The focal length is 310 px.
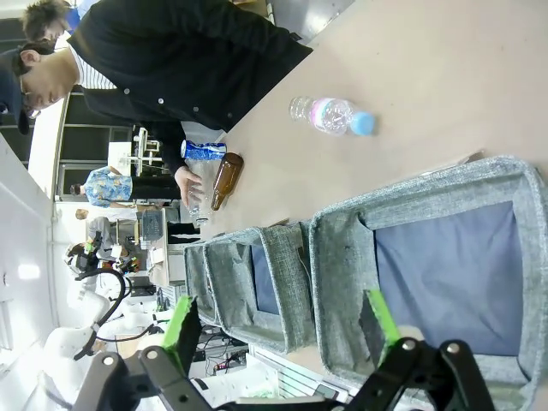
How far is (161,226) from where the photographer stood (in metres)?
2.284

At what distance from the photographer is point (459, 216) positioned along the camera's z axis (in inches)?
11.56

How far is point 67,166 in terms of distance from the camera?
492.9 centimetres

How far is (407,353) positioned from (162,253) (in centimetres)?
232.5

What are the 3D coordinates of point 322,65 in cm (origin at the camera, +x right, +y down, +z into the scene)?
(8.6, -26.0, 50.6)

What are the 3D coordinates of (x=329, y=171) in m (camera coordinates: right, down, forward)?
(0.091, -0.064, 0.500)

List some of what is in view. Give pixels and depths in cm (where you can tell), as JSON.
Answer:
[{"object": "blue can", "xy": [205, 151], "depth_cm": 87.5}, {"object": "basket", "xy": [410, 200]}]

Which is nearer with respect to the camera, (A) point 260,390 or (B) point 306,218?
(B) point 306,218

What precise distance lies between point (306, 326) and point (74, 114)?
6366mm

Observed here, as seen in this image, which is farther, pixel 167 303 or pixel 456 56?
pixel 167 303

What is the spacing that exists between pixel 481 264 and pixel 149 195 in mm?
4678

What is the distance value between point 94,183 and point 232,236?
155.89 inches

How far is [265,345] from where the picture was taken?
0.532 metres

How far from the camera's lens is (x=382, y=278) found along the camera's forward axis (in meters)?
0.392

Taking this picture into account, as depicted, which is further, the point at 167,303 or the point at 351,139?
the point at 167,303

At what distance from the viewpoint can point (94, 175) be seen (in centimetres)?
377.7

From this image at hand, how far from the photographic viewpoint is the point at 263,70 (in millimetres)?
796

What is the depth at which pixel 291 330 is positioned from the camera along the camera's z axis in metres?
0.456
